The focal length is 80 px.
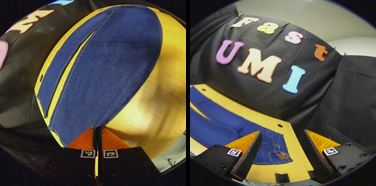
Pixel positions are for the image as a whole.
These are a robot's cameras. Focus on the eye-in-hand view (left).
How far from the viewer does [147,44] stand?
0.101 metres

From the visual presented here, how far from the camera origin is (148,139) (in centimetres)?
8.1

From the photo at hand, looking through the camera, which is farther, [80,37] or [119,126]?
[80,37]

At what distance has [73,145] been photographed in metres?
0.079

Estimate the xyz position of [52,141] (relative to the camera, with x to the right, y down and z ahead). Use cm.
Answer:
(-34.3, 45.1, 51.6)

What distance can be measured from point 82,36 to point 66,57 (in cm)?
12.0

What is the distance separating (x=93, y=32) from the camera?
21.0 centimetres

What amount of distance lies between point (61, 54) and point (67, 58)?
3.53 inches

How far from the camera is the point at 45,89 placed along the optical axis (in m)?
0.327

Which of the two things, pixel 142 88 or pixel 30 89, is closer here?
pixel 142 88

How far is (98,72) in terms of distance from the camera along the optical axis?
0.508 feet

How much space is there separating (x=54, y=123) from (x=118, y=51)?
0.280m

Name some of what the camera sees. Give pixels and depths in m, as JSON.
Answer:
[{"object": "wooden table", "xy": [167, 85], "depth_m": 0.081}]

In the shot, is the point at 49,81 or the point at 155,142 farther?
the point at 49,81

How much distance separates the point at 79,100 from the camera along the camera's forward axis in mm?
173

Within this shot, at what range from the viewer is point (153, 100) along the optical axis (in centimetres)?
9.2

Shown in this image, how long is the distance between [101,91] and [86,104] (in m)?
0.043

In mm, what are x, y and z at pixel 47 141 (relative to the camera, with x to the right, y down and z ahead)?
(-382, 437, 480)
